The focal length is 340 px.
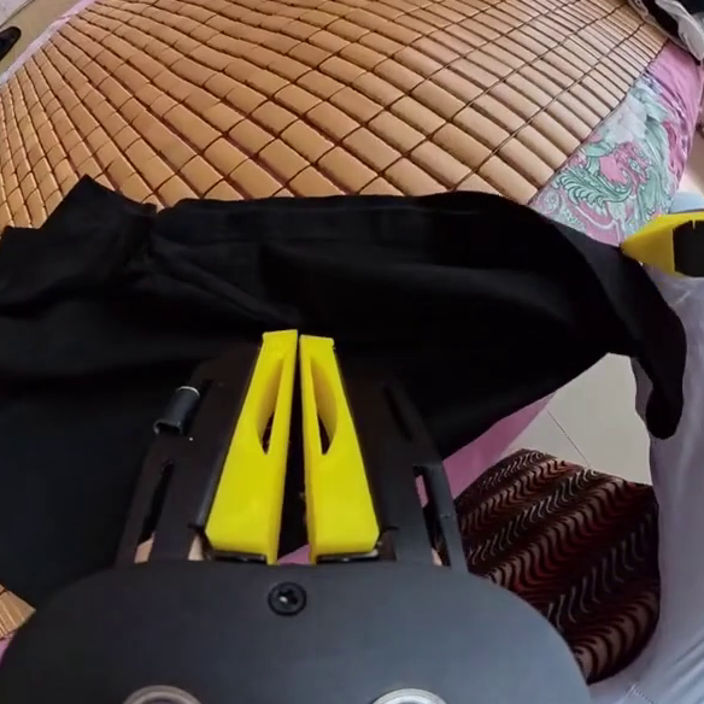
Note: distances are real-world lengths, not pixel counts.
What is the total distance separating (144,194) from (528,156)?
12.48 inches

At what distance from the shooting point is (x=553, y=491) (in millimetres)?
469

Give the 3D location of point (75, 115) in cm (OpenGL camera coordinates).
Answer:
(-33.7, 29.8, -26.4)

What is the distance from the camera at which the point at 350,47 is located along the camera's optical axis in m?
0.243

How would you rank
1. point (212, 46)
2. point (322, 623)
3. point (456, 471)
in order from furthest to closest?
point (212, 46), point (456, 471), point (322, 623)

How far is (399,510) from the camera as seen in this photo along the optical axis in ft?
0.227

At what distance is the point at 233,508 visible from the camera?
65mm

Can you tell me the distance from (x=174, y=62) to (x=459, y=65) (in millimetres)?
313

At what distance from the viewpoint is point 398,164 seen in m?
0.222

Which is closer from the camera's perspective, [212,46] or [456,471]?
[456,471]

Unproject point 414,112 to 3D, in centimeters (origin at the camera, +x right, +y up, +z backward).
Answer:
(5.5, 18.7, -22.8)

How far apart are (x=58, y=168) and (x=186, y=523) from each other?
42.6 cm

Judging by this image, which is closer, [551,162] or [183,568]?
[183,568]

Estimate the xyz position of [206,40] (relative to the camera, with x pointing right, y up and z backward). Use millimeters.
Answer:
(-156, 364, -265)

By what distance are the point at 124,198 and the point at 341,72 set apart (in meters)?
0.224

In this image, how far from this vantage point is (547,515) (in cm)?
42.2

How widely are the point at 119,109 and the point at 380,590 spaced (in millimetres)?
456

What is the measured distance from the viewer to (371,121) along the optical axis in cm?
22.9

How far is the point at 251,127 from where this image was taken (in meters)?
0.237

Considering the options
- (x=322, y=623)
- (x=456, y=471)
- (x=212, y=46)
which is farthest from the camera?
(x=212, y=46)

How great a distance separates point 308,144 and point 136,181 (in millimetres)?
159

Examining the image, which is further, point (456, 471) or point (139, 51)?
point (139, 51)

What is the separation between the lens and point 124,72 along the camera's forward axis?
0.267 meters
